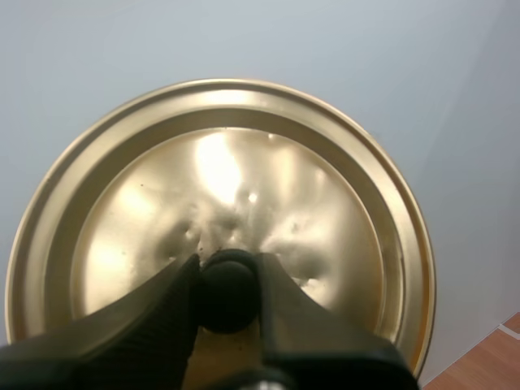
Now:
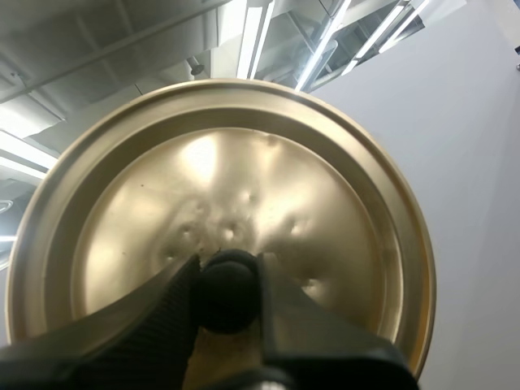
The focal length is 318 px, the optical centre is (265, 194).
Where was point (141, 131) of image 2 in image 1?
moved
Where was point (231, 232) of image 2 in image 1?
moved
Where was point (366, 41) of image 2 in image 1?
out of view
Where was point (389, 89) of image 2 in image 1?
out of view
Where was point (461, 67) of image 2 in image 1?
out of view
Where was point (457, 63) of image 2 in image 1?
out of view
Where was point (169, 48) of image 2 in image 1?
out of view
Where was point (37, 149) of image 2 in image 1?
out of view
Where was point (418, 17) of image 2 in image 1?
out of view
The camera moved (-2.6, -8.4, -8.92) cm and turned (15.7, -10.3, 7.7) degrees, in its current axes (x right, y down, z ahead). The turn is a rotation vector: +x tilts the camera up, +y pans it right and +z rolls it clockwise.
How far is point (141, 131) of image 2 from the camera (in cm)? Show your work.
In image 1: it moved, so can't triangulate
Depth ≈ 14.7 cm
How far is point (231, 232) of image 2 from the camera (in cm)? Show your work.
In image 1: it moved, so can't triangulate
Depth ≈ 15.0 cm
